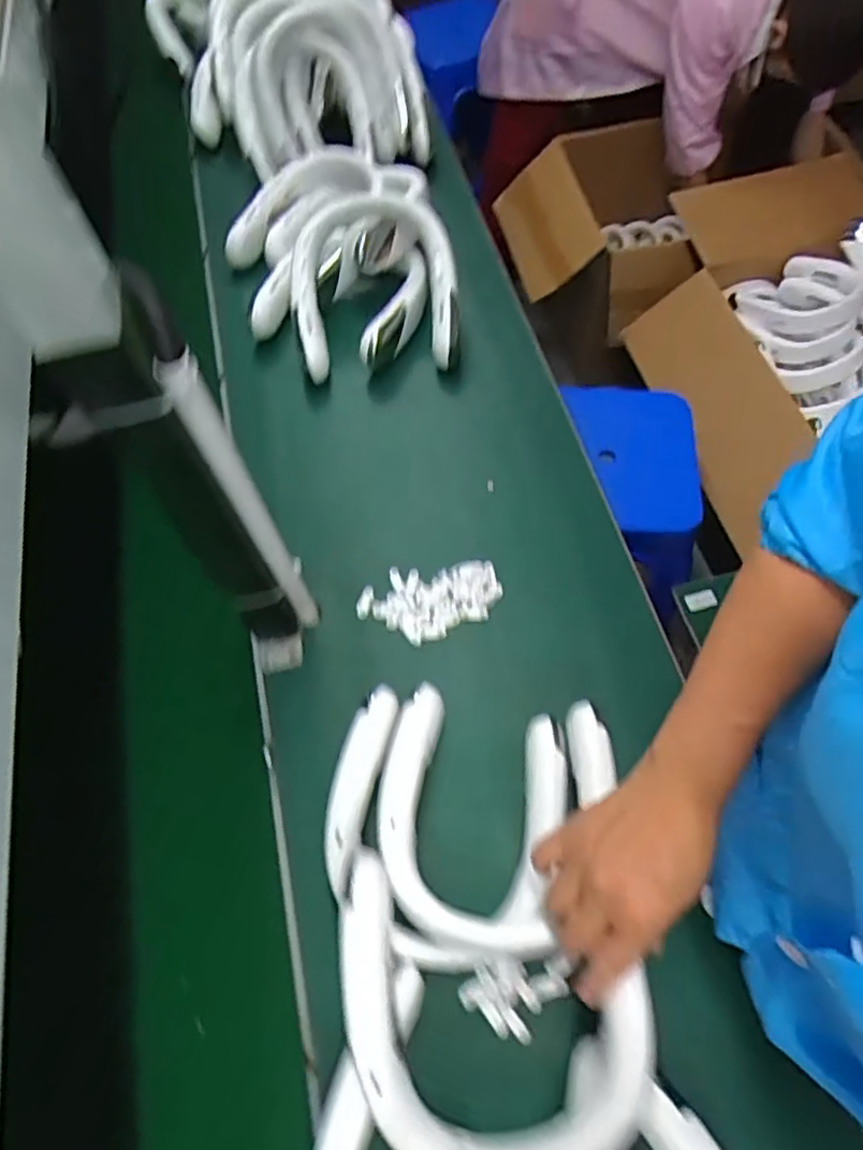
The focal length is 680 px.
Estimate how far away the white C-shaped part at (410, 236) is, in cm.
80.2
